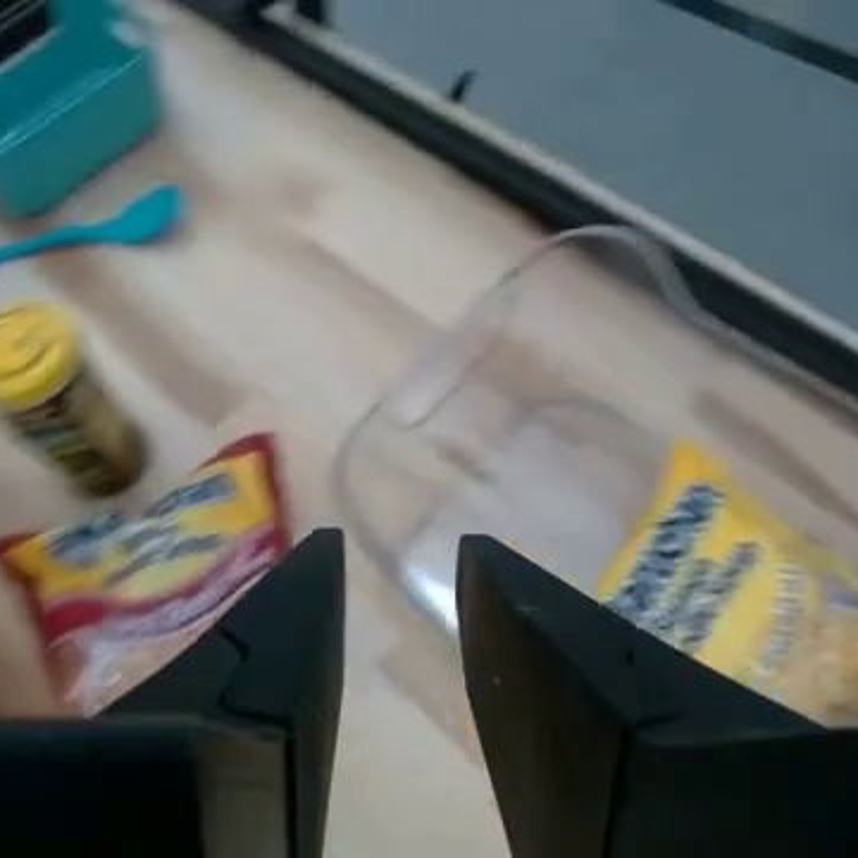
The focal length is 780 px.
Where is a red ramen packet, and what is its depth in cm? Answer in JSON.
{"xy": [132, 580], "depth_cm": 32.3}
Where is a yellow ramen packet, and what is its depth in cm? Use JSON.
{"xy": [720, 580], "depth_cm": 29.4}
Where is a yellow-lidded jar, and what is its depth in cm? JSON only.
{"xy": [27, 370], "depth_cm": 31.7}
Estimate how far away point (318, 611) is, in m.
0.078
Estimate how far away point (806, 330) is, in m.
0.390
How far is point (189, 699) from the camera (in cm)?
6.0
